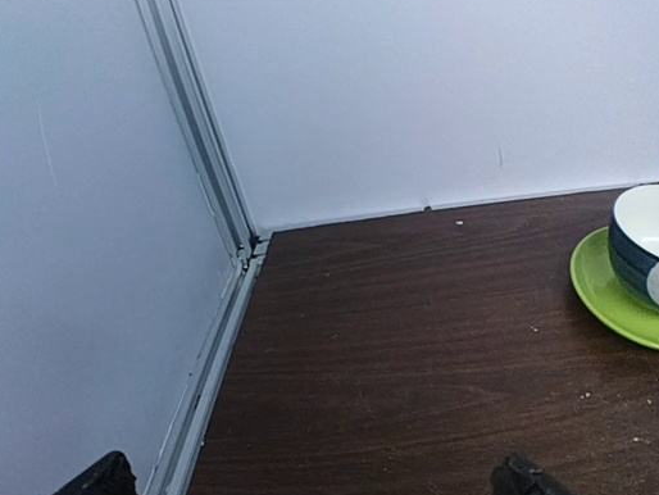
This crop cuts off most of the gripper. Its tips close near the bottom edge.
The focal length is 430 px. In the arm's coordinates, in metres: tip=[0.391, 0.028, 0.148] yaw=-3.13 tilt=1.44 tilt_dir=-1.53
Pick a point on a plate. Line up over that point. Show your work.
Plate: at (655, 330)
Spot straight below the gripper: below the image
Offset right in the image: about 0.215 m
Offset up in the image: about 0.120 m
Image right, in the arm's axes = (cos(yaw), sin(yaw)) = (cos(-3.13), sin(-3.13)) = (-1.000, -0.012)
Image up, in the arm's axes = (-sin(yaw), cos(yaw)) = (0.012, -1.000)
Move = offset right * image right + offset up * image up = 0.215 * (-1.000, -0.012) + 0.120 * (0.012, -1.000) = (-0.214, -0.123) m
New position = tip + move = (0.391, 0.028) + (-0.214, -0.123) = (0.177, -0.095) m
Distance to move = sqrt((-0.214)^2 + (-0.123)^2) = 0.247 m
Lined up to begin with (within 0.02 m)? 0.247 >= 0.02, so no
